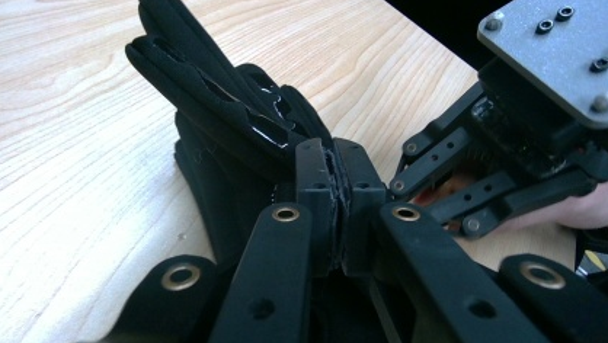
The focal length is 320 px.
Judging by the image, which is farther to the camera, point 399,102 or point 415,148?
point 399,102

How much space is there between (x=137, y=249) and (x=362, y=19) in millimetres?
306

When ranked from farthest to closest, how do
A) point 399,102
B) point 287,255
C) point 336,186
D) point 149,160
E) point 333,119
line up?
1. point 399,102
2. point 333,119
3. point 149,160
4. point 336,186
5. point 287,255

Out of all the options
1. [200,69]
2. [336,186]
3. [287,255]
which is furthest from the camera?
[200,69]

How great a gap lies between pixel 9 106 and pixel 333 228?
188 mm

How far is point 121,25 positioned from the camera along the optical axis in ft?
0.723

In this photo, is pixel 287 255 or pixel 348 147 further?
pixel 348 147

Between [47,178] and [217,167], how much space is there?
8.3 centimetres

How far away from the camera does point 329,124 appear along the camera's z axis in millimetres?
239

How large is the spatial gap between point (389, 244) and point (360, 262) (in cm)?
2.1

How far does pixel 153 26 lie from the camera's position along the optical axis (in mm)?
122

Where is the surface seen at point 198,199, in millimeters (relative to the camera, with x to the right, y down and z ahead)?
(-56, 15, 169)

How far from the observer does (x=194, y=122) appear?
11.9 cm

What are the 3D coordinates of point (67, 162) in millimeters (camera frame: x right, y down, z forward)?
(-121, -5, 161)

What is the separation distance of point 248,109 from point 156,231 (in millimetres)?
87

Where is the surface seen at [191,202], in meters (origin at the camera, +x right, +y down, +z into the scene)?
(-0.061, 0.017, 0.172)

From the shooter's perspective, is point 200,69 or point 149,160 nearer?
point 200,69

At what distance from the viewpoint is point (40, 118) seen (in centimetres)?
16.8

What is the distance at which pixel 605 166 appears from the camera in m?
0.130

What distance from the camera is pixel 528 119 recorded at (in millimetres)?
126

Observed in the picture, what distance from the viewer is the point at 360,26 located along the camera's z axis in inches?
12.80

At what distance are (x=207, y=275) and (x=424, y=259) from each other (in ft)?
0.137

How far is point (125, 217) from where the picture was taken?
15.7cm
